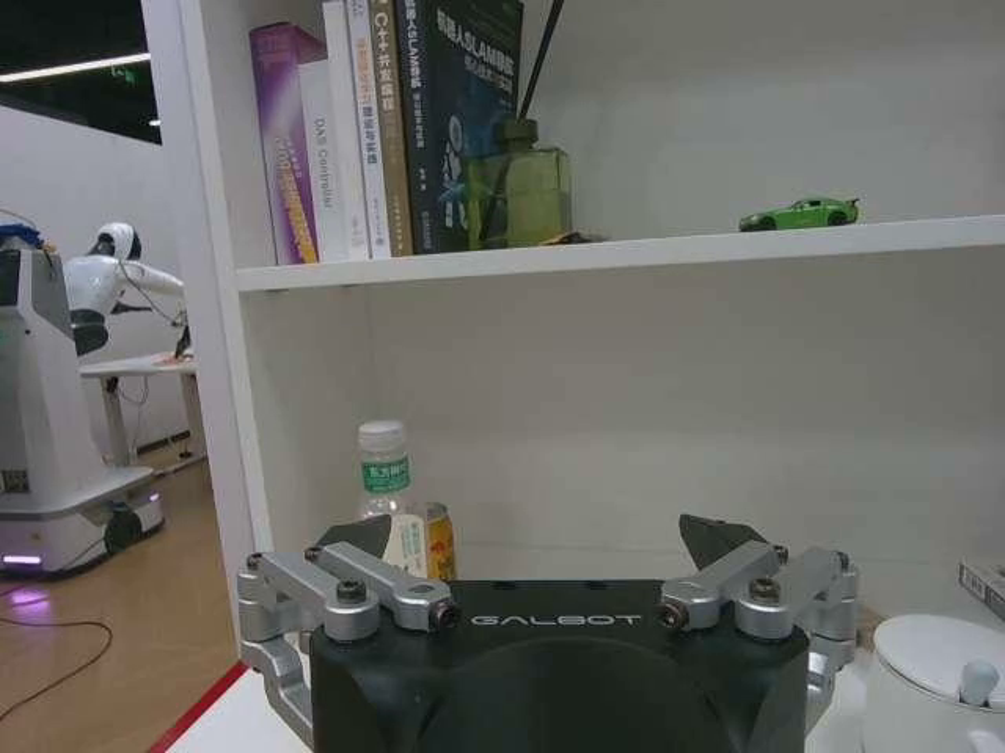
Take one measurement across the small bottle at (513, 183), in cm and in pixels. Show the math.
True size ~ 9.3 cm
Endpoints: (469, 185), (571, 181)
Size in pixels = sqrt((571 - 469)**2 + (185 - 181)**2) = 102 px
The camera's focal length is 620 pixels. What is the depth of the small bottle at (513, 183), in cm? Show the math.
Depth = focal length * true size / size in pixels = 620 * 9.3 / 102 = 56.5 cm
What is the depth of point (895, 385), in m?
0.626
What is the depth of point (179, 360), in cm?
330.1
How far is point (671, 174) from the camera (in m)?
0.639
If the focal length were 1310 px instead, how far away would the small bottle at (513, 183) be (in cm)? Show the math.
Depth = focal length * true size / size in pixels = 1310 * 9.3 / 102 = 119.4 cm
